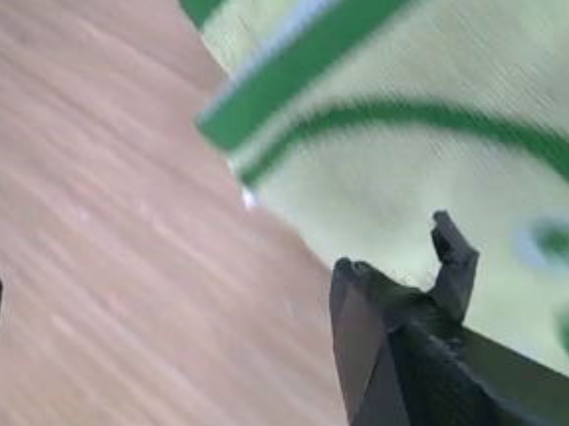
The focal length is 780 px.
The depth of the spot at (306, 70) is 0.22 meters.
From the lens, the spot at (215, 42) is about 0.25 meters away.
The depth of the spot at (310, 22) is 0.22 meters.
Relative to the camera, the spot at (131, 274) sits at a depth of 0.30 meters.
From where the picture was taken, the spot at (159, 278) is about 0.29 meters away.
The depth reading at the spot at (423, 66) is 0.21 meters.
